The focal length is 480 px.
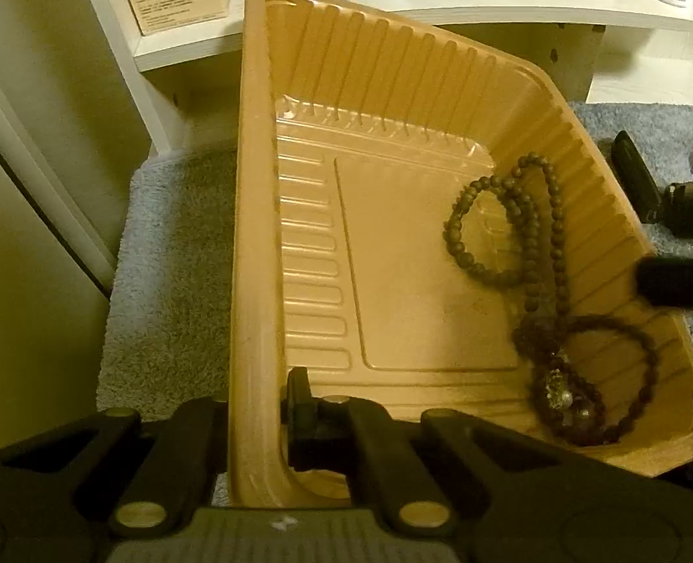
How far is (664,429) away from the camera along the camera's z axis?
0.18 meters

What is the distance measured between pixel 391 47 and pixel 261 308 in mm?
209

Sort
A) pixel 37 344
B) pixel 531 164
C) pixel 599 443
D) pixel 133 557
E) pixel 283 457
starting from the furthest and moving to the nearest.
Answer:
pixel 37 344
pixel 531 164
pixel 599 443
pixel 283 457
pixel 133 557

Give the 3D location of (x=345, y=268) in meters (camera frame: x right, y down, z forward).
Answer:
(-0.001, -0.006, 0.223)

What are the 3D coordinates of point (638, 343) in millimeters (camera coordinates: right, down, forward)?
(142, 31, 203)

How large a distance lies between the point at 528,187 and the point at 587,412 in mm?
144

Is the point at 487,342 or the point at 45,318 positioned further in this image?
the point at 45,318

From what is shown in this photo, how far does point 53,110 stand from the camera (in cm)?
37.9

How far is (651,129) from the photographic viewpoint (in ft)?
1.10

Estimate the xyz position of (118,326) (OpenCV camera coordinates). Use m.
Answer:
(-0.134, 0.028, 0.266)

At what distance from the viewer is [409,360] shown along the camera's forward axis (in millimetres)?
209

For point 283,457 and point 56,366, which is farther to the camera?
point 56,366

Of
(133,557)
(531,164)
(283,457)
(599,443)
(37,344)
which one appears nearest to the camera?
(133,557)

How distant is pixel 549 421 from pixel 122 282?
10.10 inches

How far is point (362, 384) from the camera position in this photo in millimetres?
195

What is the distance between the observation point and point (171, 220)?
0.30 metres

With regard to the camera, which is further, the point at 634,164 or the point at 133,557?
the point at 634,164

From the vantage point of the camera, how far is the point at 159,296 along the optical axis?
0.28 metres

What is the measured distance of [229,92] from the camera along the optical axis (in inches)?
14.80

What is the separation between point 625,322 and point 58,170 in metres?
0.51

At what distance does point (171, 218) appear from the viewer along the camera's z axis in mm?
306

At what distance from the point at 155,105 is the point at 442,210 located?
0.676 feet

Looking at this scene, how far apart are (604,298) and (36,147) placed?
46.9 cm
